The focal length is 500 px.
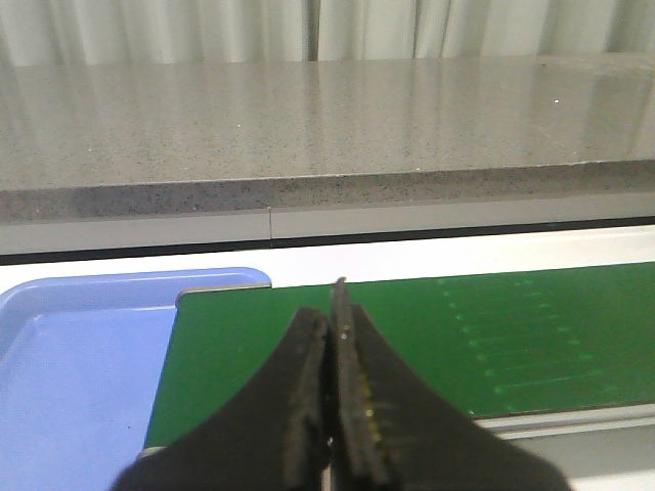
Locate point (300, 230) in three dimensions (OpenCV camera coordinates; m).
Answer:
(-0.033, 0.007, 0.594)

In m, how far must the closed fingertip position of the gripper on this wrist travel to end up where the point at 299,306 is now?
0.29

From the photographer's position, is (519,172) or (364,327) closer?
(364,327)

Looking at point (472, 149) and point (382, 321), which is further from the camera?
point (472, 149)

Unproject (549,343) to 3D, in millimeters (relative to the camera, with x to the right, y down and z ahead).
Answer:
(160, 85, 367)

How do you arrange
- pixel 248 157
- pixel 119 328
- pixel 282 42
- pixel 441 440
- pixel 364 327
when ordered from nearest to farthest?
pixel 441 440, pixel 364 327, pixel 119 328, pixel 248 157, pixel 282 42

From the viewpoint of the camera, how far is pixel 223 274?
1.662ft

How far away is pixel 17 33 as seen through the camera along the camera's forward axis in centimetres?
96.3

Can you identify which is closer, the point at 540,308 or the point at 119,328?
the point at 540,308

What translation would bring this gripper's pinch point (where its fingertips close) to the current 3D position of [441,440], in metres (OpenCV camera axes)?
(0.014, -0.007, -0.054)

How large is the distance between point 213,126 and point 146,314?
30.2 cm

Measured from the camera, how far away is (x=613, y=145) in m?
0.64

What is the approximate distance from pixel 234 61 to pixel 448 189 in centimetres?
62.0

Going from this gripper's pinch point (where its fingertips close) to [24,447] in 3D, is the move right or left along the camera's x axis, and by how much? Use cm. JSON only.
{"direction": "left", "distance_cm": 22.2}

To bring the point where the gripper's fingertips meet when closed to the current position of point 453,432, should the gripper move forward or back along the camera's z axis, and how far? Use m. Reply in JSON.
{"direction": "back", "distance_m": 0.051}

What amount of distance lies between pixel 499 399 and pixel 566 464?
104 millimetres

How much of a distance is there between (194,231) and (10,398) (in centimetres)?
24.0

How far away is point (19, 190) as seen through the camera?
533mm

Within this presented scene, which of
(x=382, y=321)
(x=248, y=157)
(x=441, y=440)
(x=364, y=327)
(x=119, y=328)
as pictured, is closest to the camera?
(x=441, y=440)

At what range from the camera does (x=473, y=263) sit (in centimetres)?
58.3

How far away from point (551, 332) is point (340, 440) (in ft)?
1.07

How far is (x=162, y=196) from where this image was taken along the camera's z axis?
554 millimetres

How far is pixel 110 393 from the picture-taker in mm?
417

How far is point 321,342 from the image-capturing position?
94 millimetres

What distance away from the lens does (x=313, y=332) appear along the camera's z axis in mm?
96

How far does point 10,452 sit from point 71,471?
51mm

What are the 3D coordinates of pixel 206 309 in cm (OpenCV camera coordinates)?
(-9.6, 6.7, 40.0)
